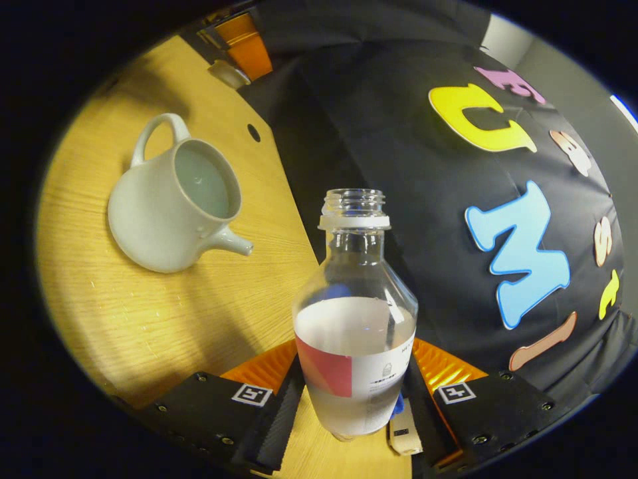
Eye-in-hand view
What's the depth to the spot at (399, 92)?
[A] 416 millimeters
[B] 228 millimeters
A
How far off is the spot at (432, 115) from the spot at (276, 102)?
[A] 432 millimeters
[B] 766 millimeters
A
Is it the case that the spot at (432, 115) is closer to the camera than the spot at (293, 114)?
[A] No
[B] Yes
B
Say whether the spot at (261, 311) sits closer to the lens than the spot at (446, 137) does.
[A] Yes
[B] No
A
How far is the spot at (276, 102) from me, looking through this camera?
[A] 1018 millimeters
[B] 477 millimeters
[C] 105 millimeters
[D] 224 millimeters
B
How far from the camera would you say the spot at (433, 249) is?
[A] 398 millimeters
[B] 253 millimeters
A
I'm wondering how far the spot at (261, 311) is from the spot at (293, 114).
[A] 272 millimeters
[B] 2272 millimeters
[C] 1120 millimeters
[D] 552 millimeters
D
